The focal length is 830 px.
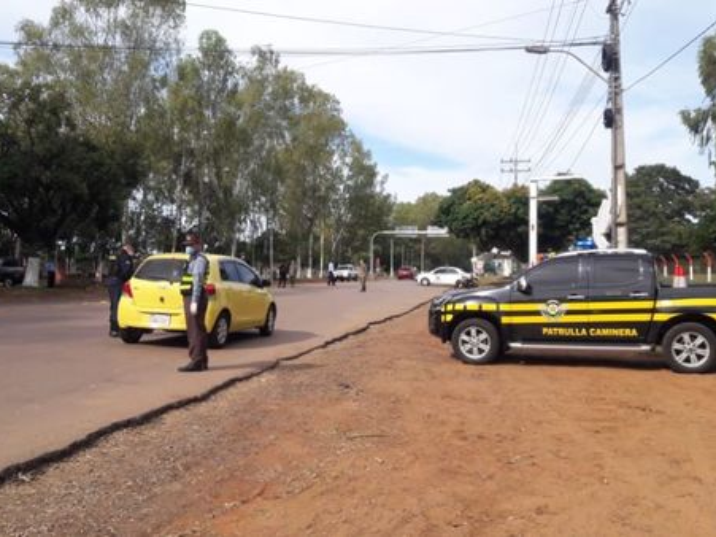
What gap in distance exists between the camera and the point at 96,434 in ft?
23.2

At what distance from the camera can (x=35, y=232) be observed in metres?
38.6

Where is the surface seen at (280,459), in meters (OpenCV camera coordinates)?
(-0.61, 1.50, 6.50)

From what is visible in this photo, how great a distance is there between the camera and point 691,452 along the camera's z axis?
6.87m

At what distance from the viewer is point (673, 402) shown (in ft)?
30.7

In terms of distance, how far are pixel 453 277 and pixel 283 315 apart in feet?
126

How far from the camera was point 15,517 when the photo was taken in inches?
196

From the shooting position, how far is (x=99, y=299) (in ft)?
102

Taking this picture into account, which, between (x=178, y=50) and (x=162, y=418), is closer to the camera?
(x=162, y=418)

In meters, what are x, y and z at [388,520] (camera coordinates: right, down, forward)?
(0.18, 1.51, 4.97)

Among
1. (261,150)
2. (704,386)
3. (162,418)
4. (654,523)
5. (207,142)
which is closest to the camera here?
(654,523)

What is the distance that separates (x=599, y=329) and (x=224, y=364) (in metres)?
5.50

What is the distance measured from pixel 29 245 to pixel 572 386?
3444cm

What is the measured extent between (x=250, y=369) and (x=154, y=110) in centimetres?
3581

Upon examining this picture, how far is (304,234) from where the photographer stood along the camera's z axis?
246ft

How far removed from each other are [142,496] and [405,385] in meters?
5.29

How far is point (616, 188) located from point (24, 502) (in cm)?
1789

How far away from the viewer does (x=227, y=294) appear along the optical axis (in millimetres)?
14345

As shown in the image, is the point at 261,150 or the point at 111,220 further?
the point at 261,150

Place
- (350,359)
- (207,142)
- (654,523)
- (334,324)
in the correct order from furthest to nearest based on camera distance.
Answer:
(207,142)
(334,324)
(350,359)
(654,523)

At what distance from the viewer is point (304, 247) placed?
261 ft

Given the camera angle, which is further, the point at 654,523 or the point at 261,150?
the point at 261,150

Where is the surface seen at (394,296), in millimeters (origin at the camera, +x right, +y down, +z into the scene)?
(1584, 1210, 36126)
